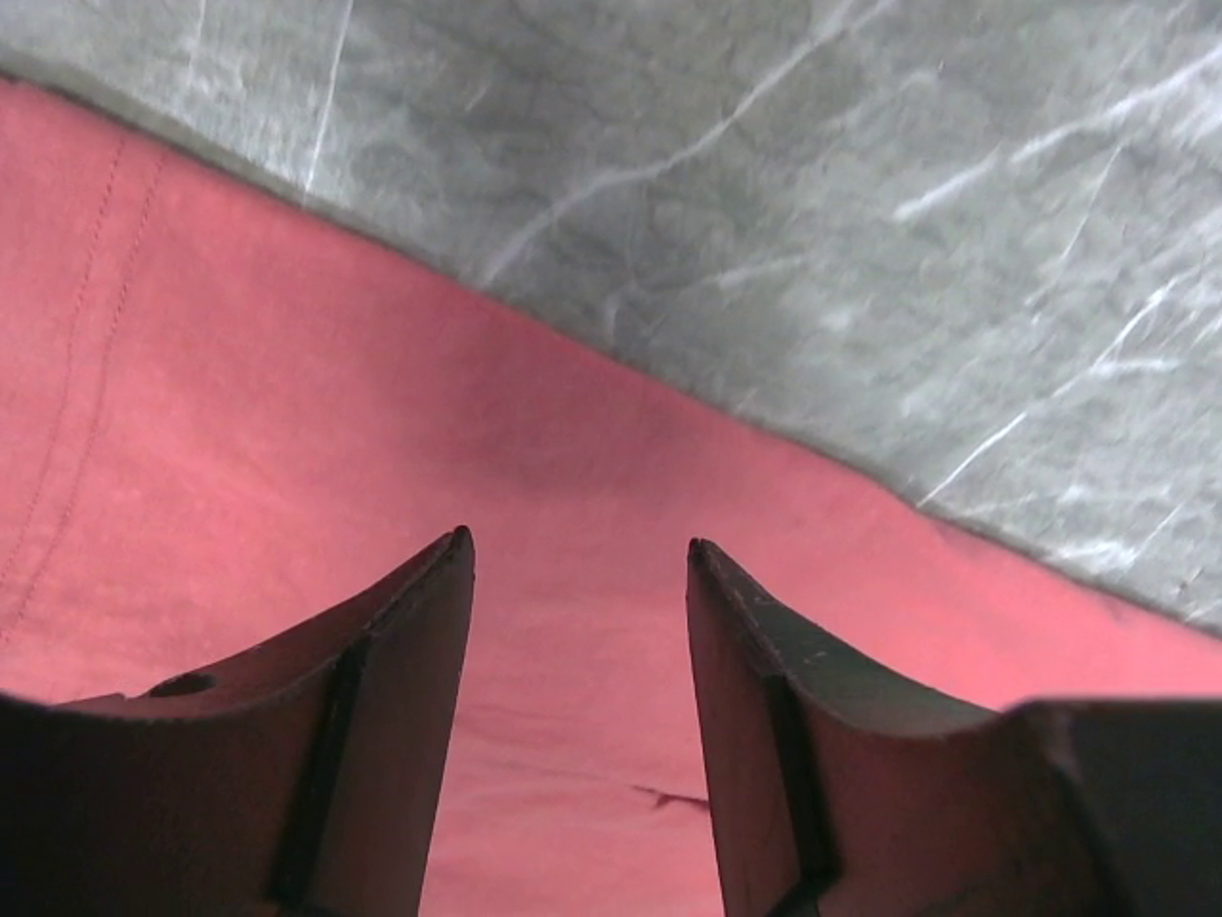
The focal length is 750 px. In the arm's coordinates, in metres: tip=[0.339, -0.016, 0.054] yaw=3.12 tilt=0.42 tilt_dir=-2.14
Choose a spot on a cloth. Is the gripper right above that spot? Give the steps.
Cloth: pixel (252, 405)
Going straight down, the gripper lands at: (546, 448)
Gap right in the image ~ -0.065 m
Gap up in the image ~ 0.018 m
Image right, in the arm's axes = (cos(yaw), sin(yaw)) = (cos(3.12), sin(3.12)) = (-1.000, 0.022)
Image up, in the arm's axes = (-sin(yaw), cos(yaw)) = (-0.022, -1.000)
Move = gap right * image right + gap up * image up = -0.065 * (-1.000, 0.022) + 0.018 * (-0.022, -1.000) = (0.065, -0.019) m
New position = tip + move = (0.339, -0.016) + (0.065, -0.019) = (0.404, -0.035) m
Distance to move = sqrt(0.065**2 + (-0.019)**2) = 0.068 m
Lined up (within 0.02 m)? 0.068 >= 0.02, so no
